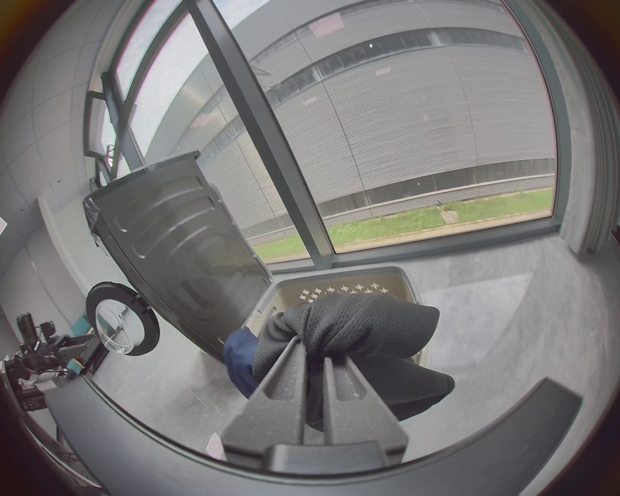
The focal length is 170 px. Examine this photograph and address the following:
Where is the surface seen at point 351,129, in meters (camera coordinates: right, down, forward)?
(0.180, -0.513, 0.626)

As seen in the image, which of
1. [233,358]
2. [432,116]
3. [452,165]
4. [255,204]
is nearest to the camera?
[233,358]

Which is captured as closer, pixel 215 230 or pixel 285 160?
pixel 215 230

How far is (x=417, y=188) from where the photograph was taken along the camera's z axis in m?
0.684

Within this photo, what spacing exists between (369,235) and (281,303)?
638 millimetres

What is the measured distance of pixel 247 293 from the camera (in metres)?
0.598

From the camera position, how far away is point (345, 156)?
0.710 m

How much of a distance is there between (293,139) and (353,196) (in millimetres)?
414

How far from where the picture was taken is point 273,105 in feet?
2.104

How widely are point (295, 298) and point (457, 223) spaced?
87.6 centimetres

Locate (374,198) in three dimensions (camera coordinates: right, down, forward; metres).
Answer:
(0.320, -0.242, 0.783)

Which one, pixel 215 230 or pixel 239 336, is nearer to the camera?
pixel 239 336

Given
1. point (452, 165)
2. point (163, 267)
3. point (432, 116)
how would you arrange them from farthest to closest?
1. point (452, 165)
2. point (432, 116)
3. point (163, 267)

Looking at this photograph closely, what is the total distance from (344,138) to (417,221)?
0.545 metres

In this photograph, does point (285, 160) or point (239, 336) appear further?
point (285, 160)

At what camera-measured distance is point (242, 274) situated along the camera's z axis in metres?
0.596

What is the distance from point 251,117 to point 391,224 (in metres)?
0.840

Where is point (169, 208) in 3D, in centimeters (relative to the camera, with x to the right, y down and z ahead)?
(-41.1, -11.2, 39.4)

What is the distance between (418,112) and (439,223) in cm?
54.1

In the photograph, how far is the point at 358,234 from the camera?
93.0cm

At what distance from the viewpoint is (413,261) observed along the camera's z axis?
78.9cm

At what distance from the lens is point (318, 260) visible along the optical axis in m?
0.921

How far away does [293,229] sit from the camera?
104.7 cm
